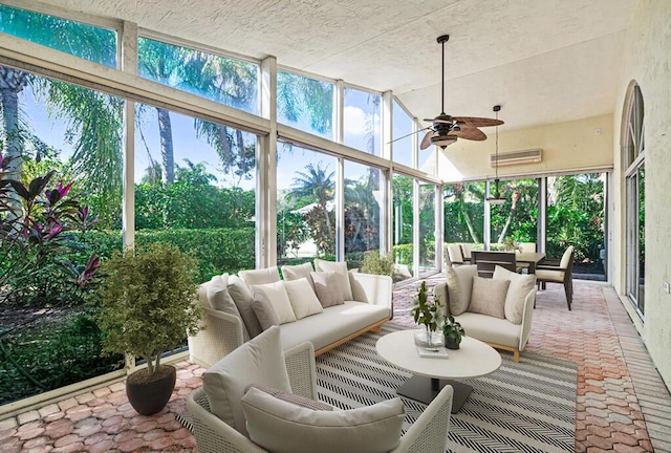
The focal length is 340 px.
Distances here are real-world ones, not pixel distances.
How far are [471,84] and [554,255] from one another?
4477mm

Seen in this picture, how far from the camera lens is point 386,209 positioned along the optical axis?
256 inches

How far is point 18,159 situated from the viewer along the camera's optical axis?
253cm

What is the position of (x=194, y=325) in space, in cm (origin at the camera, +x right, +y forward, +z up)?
(-109, 262, -77)

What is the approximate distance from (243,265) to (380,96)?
14.3 ft

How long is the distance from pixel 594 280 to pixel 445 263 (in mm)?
3270

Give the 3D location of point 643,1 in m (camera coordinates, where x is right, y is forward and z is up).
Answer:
(3.29, 3.61, 2.40)

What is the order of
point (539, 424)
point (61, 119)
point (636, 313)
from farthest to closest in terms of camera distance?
point (636, 313), point (61, 119), point (539, 424)

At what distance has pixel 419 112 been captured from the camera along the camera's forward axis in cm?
763

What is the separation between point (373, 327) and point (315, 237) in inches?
67.3

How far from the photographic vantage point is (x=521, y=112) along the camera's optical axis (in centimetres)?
721

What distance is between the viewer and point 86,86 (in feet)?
9.16

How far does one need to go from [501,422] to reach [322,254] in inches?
134

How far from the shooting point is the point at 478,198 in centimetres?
890

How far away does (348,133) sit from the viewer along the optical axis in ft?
19.0

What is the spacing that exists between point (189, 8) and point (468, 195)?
7775mm

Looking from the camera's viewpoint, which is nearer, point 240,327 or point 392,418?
point 392,418

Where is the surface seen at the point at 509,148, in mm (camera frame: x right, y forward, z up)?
(4175, 8125, 1879)

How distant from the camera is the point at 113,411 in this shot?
2480mm

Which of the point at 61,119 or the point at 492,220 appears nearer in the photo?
the point at 61,119

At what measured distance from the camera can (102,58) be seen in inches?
117

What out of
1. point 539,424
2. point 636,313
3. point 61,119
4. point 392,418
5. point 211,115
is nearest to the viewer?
point 392,418

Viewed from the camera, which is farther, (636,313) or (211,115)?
(636,313)
